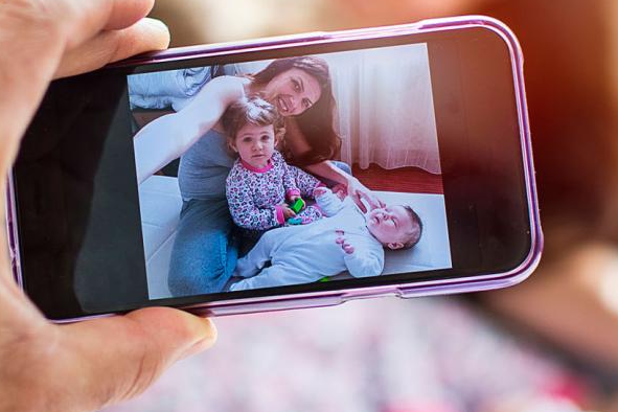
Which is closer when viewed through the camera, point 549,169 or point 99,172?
point 99,172

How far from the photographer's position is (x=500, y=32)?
41 cm

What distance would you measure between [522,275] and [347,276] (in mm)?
76

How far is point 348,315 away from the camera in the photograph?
0.90 m

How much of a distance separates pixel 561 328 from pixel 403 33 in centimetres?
68

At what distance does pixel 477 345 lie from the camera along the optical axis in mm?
974

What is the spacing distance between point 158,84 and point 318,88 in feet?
0.22

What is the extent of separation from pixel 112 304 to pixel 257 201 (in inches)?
3.0

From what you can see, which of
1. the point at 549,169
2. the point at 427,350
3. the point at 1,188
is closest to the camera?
the point at 1,188

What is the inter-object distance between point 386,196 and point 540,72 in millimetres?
538

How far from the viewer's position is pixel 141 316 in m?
0.41

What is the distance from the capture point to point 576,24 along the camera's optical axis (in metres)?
0.93

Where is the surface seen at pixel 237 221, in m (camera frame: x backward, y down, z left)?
(-0.40, 0.01, 0.03)

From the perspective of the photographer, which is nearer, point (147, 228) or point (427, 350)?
point (147, 228)

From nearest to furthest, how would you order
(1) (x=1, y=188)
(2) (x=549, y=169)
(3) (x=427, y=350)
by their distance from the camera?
(1) (x=1, y=188) < (2) (x=549, y=169) < (3) (x=427, y=350)

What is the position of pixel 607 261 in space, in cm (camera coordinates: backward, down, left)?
(-103, 6, -31)

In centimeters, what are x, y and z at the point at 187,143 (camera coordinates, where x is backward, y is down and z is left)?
(-40, -3, 5)

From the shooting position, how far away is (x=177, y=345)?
0.41 m

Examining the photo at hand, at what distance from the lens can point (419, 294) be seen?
1.41 feet

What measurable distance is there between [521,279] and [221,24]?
9.6 inches

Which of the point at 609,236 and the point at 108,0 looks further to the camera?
the point at 609,236

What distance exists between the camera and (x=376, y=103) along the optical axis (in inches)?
15.7

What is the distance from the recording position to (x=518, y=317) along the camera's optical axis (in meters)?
1.02
